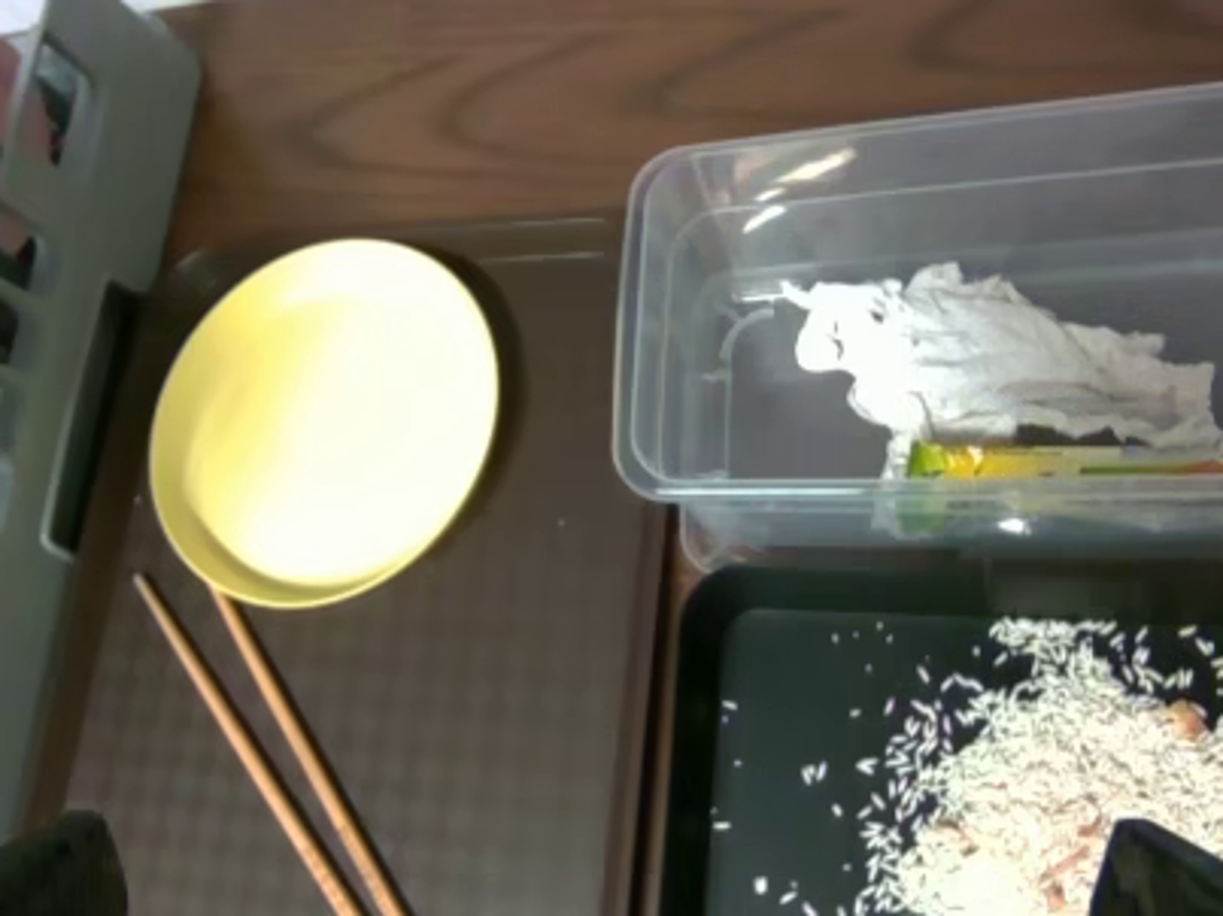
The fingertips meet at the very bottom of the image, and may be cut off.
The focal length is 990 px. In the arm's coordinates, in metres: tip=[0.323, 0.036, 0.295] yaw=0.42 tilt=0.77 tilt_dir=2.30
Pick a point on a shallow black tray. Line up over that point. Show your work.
Shallow black tray: at (763, 662)
Where the gripper would land: (828, 858)
Error right in the image: about -0.021 m
Error up in the image: about 0.075 m
Image right, in the arm's axes = (cos(yaw), sin(yaw)) = (cos(0.42), sin(0.42)) = (0.913, 0.408)
Image up, in the arm's axes = (-sin(yaw), cos(yaw)) = (-0.408, 0.913)
Move = error right * image right + error up * image up = -0.021 * (0.913, 0.408) + 0.075 * (-0.408, 0.913) = (-0.050, 0.060) m
Target = tip + move = (0.323, 0.036) + (-0.050, 0.060) = (0.273, 0.096) m
Length of the move = sqrt((-0.050)^2 + 0.060^2) = 0.078 m
Already lined up (within 0.02 m)? 0.078 >= 0.02, so no
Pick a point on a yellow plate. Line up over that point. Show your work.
Yellow plate: at (323, 423)
Where the gripper would land: (828, 858)
Error right in the image: about -0.229 m
Error up in the image: about 0.203 m
Image right, in the arm's axes = (cos(yaw), sin(yaw)) = (cos(0.42), sin(0.42)) = (0.913, 0.408)
Image up, in the arm's axes = (-sin(yaw), cos(yaw)) = (-0.408, 0.913)
Move = error right * image right + error up * image up = -0.229 * (0.913, 0.408) + 0.203 * (-0.408, 0.913) = (-0.292, 0.092) m
Target = tip + move = (0.323, 0.036) + (-0.292, 0.092) = (0.031, 0.128) m
Length of the move = sqrt((-0.292)^2 + 0.092^2) = 0.306 m
Already lined up (within 0.02 m)? 0.306 >= 0.02, so no
